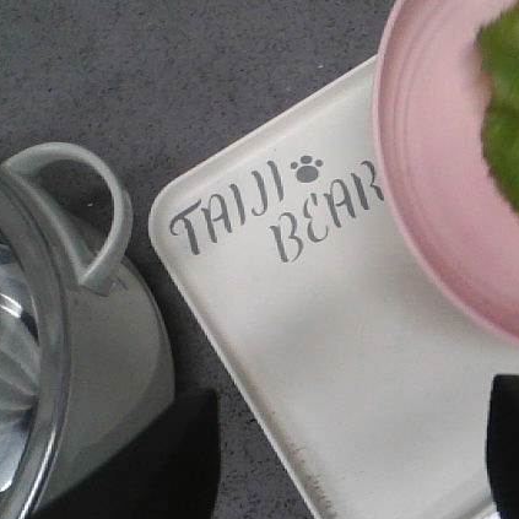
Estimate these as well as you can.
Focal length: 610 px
can u tell if the pot at <74, 368> is left or right of gripper
Answer: Left
please estimate depth for the pot at <74, 368>
Roughly is fine.
Answer: Roughly 239 millimeters
How far in the gripper's pointing direction does the tray at <362, 373> lie beyond the fingertips? Roughly is fine.
Answer: Roughly 206 millimeters
Lateral shift needed to align the end effector with the tray at <362, 373>? Roughly is fine.
Answer: 10 millimeters to the right
